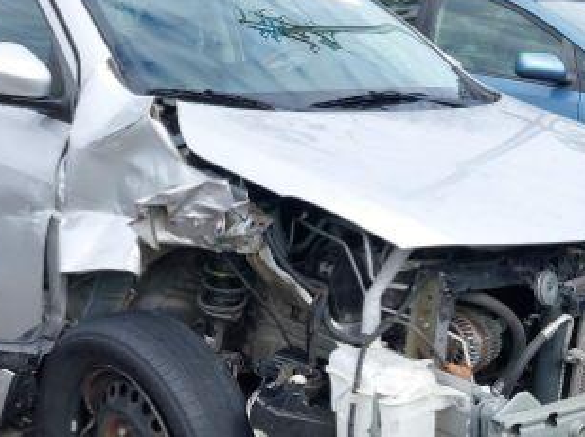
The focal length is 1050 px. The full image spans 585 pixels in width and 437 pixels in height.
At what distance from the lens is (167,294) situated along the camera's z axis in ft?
9.59

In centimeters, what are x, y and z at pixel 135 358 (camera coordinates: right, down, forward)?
(-39, 34, 256)

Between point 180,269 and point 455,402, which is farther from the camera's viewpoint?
point 180,269

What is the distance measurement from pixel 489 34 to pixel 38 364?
12.5 ft

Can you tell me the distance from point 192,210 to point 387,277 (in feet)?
1.72

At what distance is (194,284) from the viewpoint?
2925mm

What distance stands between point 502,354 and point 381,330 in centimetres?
52

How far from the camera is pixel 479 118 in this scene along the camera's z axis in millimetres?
3345

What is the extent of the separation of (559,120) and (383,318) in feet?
4.59

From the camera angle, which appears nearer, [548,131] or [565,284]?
[565,284]

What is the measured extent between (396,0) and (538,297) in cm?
420

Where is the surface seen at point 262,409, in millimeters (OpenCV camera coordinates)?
(-71, 441, 2433)

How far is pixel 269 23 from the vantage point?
11.5 ft

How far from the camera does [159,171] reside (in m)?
2.66

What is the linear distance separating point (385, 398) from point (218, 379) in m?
0.51

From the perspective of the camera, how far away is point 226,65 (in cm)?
316

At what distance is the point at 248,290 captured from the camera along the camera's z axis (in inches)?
110

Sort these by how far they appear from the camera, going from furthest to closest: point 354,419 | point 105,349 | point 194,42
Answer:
point 194,42
point 105,349
point 354,419

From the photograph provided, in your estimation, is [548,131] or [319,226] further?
[548,131]

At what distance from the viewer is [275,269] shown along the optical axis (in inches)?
102

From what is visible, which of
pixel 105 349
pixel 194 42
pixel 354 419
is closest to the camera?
pixel 354 419

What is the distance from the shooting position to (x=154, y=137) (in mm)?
2688

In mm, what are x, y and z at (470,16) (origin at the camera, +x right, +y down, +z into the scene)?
(1023, -1167, 6078)
